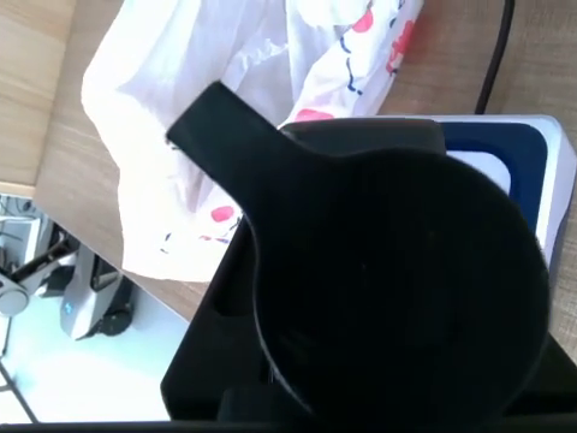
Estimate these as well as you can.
- depth offset the surface at (47, 309) relative to the surface at (529, 101): 209.3 centimetres
- the surface at (37, 223) → the surface at (278, 35) length: 256.7 centimetres
- the surface at (155, 171) vs the surface at (75, 93) nearer: the surface at (155, 171)
- more distant of the surface at (9, 237) / the surface at (278, 35): the surface at (9, 237)
